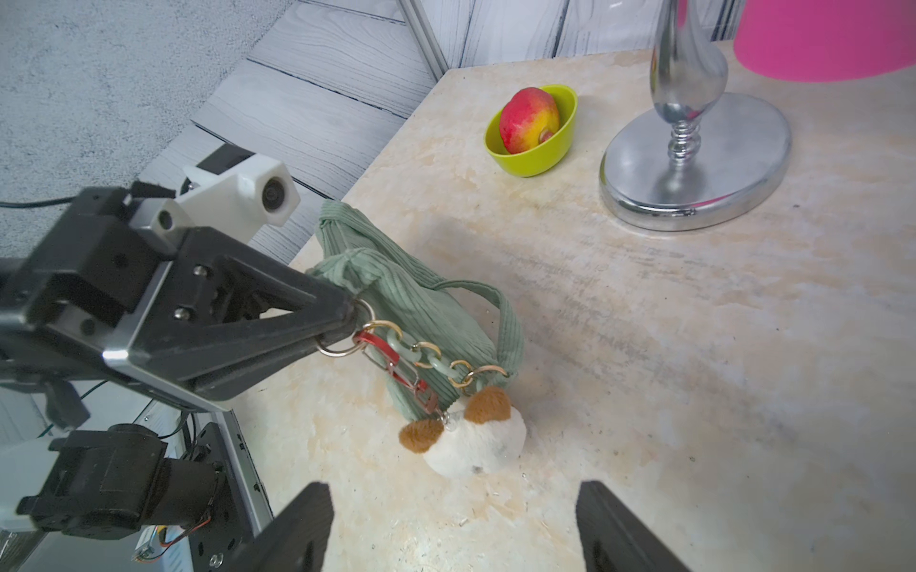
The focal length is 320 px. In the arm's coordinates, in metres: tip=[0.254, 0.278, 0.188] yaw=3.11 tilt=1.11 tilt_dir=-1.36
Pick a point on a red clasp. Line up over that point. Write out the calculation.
Red clasp: at (390, 362)
Where the gripper would land: (567, 513)
Gap right in the image ≈ -0.051 m
Gap up in the image ≈ 0.057 m
Image right, in the arm's axes = (cos(yaw), sin(yaw)) = (cos(3.11), sin(3.11)) = (-1.000, 0.032)
Image up, in the arm's axes = (-sin(yaw), cos(yaw)) = (-0.032, -1.000)
Move = gap right × image right + gap up × image up = -0.051 × (-1.000, 0.032) + 0.057 × (-0.032, -1.000) = (0.049, -0.059) m
New position = tip + move = (0.254, 0.278) + (0.049, -0.059) = (0.303, 0.219) m
Distance to move = √(0.049² + (-0.059)²) = 0.077 m
Lined up already (within 0.02 m)? 0.077 ≥ 0.02, so no
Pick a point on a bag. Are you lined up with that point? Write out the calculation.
Bag: at (411, 296)
Where the gripper would land: (567, 513)
Gap right in the image ≈ -0.040 m
Gap up in the image ≈ 0.091 m
Image right, in the arm's axes = (cos(yaw), sin(yaw)) = (cos(3.11), sin(3.11)) = (-1.000, 0.032)
Image up, in the arm's axes = (-sin(yaw), cos(yaw)) = (-0.032, -1.000)
Move = gap right × image right + gap up × image up = -0.040 × (-1.000, 0.032) + 0.091 × (-0.032, -1.000) = (0.037, -0.092) m
New position = tip + move = (0.254, 0.278) + (0.037, -0.092) = (0.291, 0.186) m
Distance to move = √(0.037² + (-0.092)²) = 0.099 m
Lined up (within 0.02 m)? 0.099 ≥ 0.02, so no
